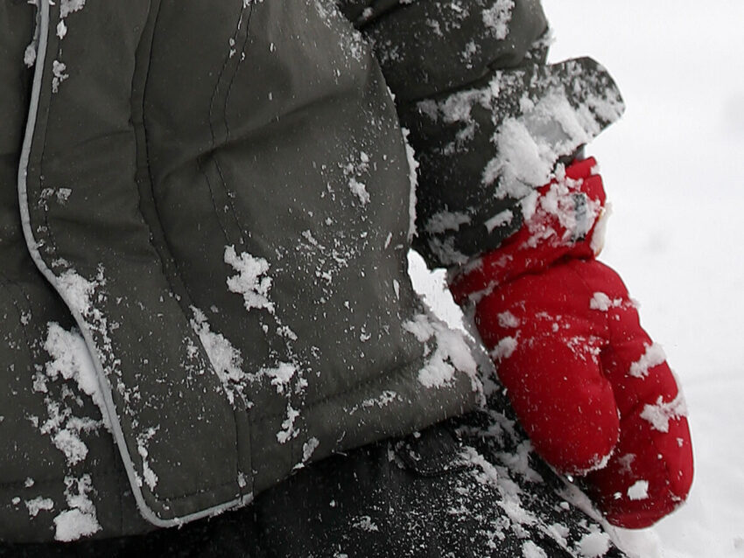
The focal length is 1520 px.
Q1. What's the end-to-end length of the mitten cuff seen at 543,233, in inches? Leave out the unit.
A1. 3.8

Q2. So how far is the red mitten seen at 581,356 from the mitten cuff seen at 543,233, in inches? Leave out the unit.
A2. 2.6

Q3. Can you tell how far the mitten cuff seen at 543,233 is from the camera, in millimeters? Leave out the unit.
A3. 774

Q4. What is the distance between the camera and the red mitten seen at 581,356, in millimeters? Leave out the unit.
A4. 769

